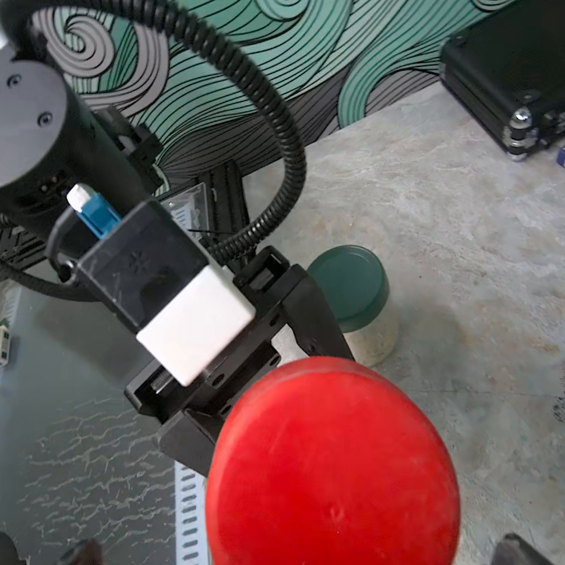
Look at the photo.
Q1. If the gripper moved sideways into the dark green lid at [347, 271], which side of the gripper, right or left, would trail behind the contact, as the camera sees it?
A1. Left

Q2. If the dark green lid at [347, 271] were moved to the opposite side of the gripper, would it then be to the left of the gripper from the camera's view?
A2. Yes

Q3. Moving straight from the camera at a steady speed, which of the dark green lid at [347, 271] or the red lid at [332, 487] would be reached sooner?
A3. The red lid

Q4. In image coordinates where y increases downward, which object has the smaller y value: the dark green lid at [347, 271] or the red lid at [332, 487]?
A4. The dark green lid

